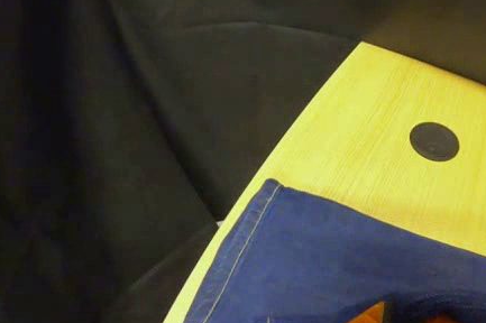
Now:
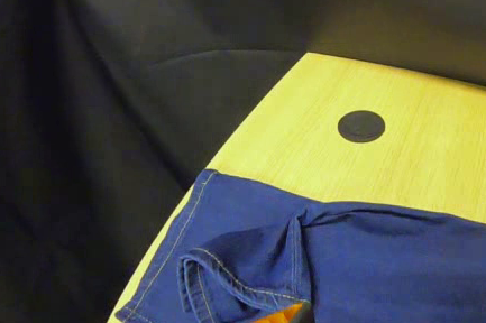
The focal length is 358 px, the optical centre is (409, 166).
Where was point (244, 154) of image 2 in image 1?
[305, 159]
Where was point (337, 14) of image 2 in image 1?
[413, 8]
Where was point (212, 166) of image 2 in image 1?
[271, 174]
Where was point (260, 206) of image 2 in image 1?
[337, 232]
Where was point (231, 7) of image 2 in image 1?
out of view
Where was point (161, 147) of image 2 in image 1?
[166, 121]
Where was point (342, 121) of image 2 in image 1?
[414, 133]
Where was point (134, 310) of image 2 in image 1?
out of view
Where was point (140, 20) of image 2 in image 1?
out of view
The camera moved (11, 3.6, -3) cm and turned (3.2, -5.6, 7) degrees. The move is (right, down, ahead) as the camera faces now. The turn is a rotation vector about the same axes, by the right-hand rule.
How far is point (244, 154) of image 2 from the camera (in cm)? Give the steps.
Match in image 1: (305, 159)
Lens distortion: too large to triangulate
Depth by eye ≈ 34.5 cm
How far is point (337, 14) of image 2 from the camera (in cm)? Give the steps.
Match in image 1: (413, 8)
Lens distortion: too large to triangulate
Depth by eye ≈ 38.8 cm
